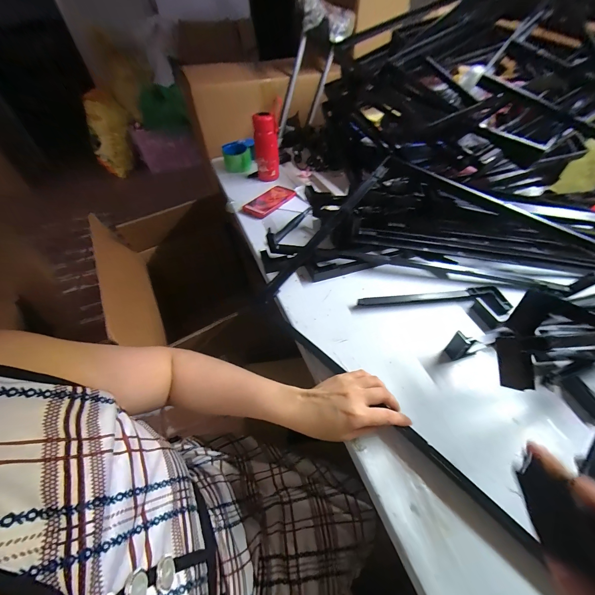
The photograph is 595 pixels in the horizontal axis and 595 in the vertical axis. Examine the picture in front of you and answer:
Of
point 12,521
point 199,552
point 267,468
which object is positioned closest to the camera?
point 12,521

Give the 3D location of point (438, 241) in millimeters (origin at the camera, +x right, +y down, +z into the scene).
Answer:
(307, -123, 550)

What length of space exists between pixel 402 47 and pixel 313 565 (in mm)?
1392

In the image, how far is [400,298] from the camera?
482 millimetres

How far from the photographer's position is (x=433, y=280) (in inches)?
20.57

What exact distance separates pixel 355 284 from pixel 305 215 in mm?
272

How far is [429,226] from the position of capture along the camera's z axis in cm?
59.6

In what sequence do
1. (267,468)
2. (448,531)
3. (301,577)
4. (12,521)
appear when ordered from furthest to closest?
(267,468) → (301,577) → (448,531) → (12,521)

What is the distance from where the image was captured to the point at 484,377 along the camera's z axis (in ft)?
1.317

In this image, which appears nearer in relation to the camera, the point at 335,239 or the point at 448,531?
the point at 448,531

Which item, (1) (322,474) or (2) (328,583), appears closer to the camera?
(2) (328,583)

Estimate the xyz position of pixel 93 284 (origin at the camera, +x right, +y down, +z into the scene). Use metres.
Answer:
(-1.333, -0.083, 1.654)

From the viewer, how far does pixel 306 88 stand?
101.0 centimetres

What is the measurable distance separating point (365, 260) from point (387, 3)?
107.7 cm

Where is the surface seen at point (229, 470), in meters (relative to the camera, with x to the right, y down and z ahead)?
(-0.126, 0.319, 0.465)

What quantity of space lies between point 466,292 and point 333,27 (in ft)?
3.332

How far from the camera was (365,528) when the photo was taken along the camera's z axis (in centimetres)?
45.4

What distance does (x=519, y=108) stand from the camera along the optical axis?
60.6 cm

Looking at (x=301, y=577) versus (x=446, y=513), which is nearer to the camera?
(x=446, y=513)

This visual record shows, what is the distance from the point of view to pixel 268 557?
15.46 inches

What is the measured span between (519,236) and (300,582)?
0.762 meters

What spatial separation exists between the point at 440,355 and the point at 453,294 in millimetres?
141

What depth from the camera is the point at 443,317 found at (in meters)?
0.459
